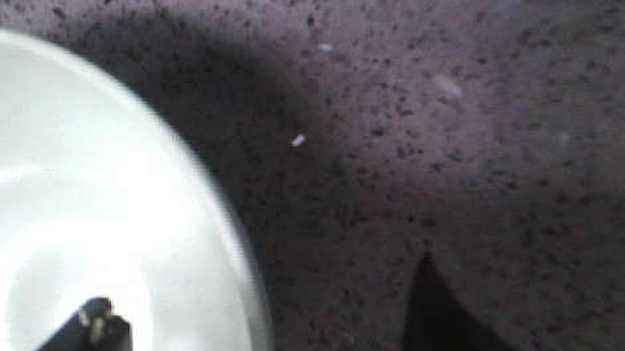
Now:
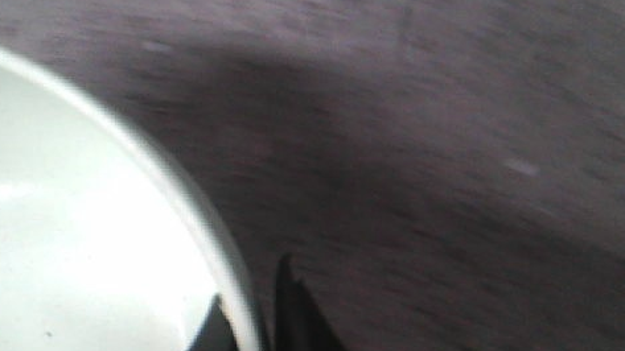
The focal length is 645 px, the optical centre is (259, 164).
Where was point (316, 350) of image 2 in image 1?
on the gripper
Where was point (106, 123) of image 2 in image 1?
moved
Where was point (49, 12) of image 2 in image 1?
out of view
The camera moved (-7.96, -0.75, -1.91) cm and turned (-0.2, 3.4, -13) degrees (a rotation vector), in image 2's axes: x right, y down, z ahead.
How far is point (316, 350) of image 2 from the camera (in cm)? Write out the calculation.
In image 1: it moves with the camera, so can't triangulate
Depth ≈ 9.1 cm
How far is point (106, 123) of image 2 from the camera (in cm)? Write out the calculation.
In image 1: it moved, so can't triangulate
Depth ≈ 11.7 cm
